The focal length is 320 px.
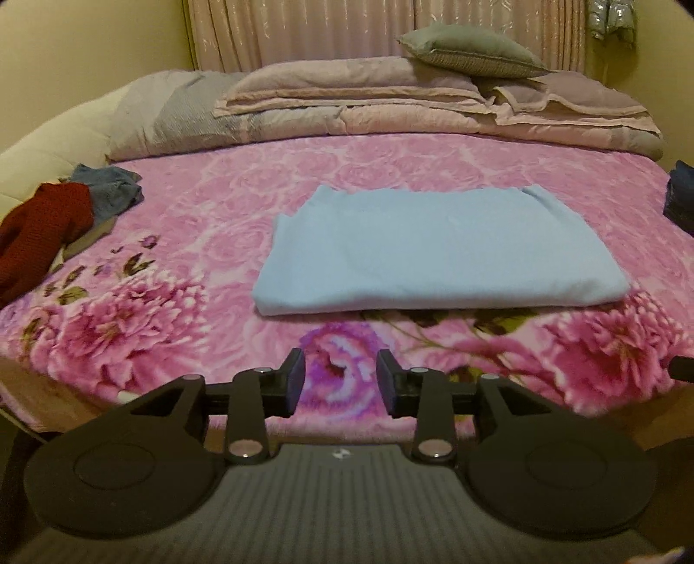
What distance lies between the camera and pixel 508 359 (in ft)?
0.906

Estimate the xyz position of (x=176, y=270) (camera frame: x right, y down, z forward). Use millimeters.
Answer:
(-234, -8, 423)

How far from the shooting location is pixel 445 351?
0.294 m

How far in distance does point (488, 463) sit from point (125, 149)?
1182 millimetres

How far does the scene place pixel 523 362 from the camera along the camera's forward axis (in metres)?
0.271

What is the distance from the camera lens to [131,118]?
32.61 inches

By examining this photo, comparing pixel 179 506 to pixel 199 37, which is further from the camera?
pixel 199 37

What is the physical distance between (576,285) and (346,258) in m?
0.272

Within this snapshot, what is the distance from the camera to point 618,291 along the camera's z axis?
0.957 ft

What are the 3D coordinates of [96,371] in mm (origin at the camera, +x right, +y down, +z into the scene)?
(-288, 113, 292)

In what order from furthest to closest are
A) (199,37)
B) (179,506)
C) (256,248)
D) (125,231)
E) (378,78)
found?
(199,37)
(378,78)
(125,231)
(256,248)
(179,506)

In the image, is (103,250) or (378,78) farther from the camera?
(378,78)

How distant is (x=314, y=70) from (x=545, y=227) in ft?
2.302

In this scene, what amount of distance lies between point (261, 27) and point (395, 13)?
78.6 cm

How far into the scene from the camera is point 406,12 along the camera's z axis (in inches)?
53.47

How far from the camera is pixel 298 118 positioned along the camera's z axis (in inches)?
29.97

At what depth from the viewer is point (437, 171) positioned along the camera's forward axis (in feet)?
1.979

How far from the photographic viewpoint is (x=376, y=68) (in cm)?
73.3

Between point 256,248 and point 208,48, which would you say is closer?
point 256,248

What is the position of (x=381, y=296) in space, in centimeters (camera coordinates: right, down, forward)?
(4.0, 1.9, 31.5)

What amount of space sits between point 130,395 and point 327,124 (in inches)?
28.92

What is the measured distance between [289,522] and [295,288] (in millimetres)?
299

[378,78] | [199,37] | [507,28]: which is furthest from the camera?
[199,37]
